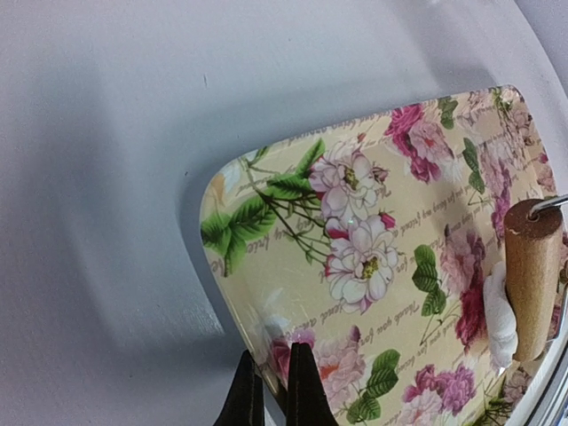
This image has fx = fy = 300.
From the camera's point of view, is the surface at (x=277, y=257) or the surface at (x=490, y=351) farther away? Answer in JSON.
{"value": "surface at (x=490, y=351)"}
does the surface at (x=285, y=118) sit further than 0.09m away from the lens
Answer in JSON.
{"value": true}
Report the depth value at the surface at (x=72, y=272). Measure in meters. Answer in JSON.
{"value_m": 0.084}
Work out how far the surface at (x=21, y=229) is from the camera's viewpoint. Measure in meters. Answer in JSON.
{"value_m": 0.079}
